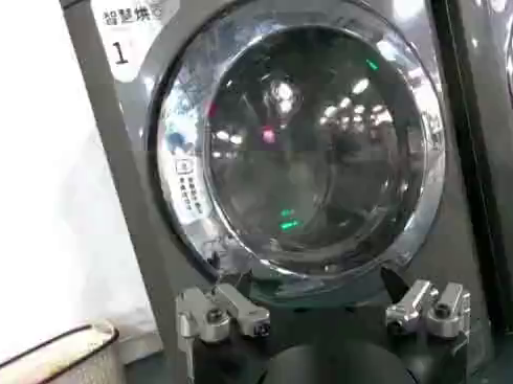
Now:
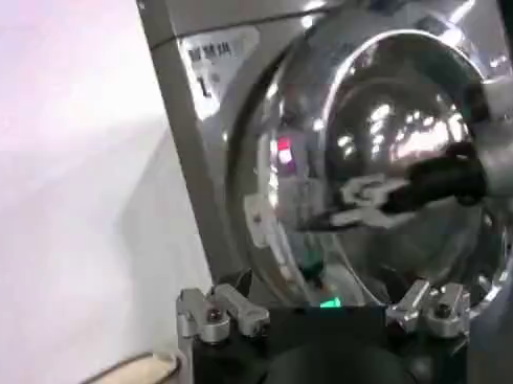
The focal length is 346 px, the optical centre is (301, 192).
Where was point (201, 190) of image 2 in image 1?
[121, 158]
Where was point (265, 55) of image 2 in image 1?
[187, 23]
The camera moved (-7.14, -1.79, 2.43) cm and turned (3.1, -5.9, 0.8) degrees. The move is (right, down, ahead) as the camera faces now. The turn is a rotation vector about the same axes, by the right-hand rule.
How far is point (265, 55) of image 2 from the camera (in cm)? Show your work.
Match in image 1: (187, 23)
Lens distortion: small
Corrected for the turn = (187, 23) rotated by (-3.1, 5.9, -0.8) degrees = (225, 51)
Disparity in x = 225 − 265 = -40 px
Pixels from centre = 225 − 301 = -76 px
Depth = (focal length × move right − pixels from centre × move ahead) / disparity = (346 × (-7.14) − (-76) × 2.43) / (-40) = (-2470.44 − (-184.68)) / (-40) = -2285.76 / (-40) = 57.1 cm
